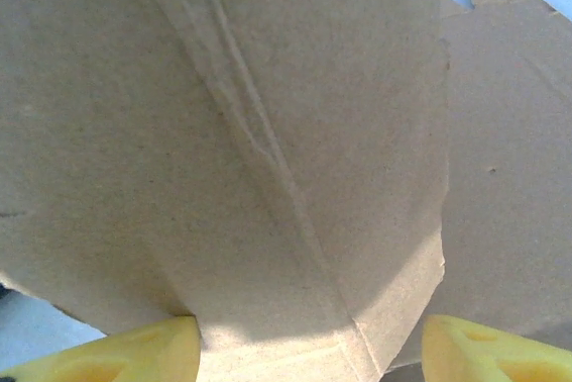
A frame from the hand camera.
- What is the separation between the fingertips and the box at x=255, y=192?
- 4.3cm
